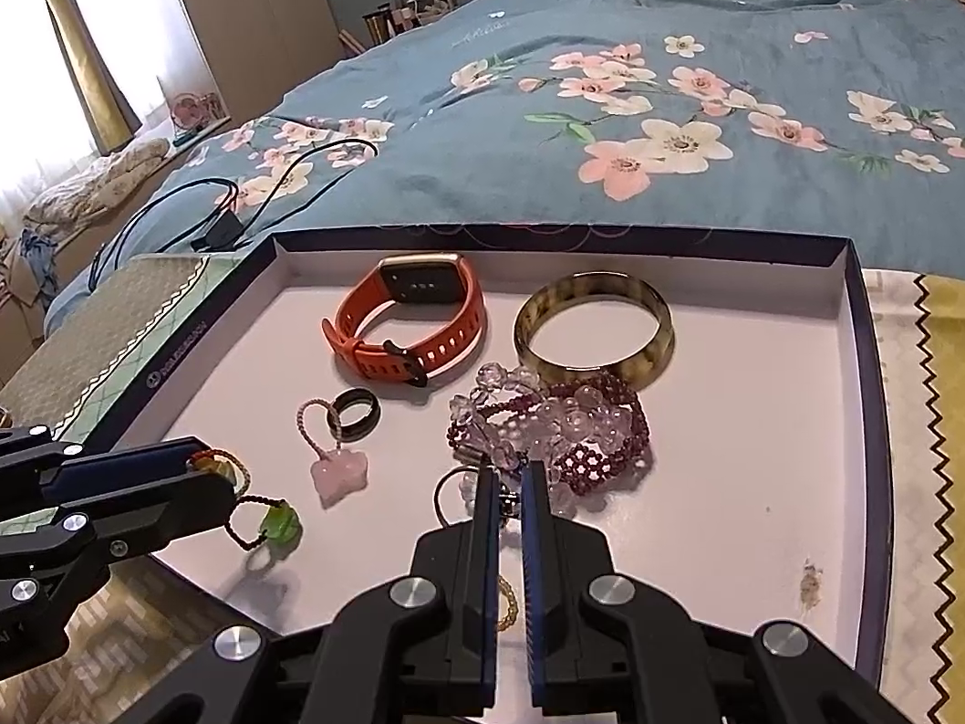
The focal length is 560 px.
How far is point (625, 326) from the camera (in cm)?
22.4
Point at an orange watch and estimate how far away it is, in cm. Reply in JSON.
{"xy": [408, 277], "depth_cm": 25.6}
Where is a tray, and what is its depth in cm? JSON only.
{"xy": [757, 515], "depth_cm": 15.2}
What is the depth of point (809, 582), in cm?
13.1
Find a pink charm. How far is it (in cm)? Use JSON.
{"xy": [342, 474], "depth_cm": 19.4}
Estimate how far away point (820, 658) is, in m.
0.06
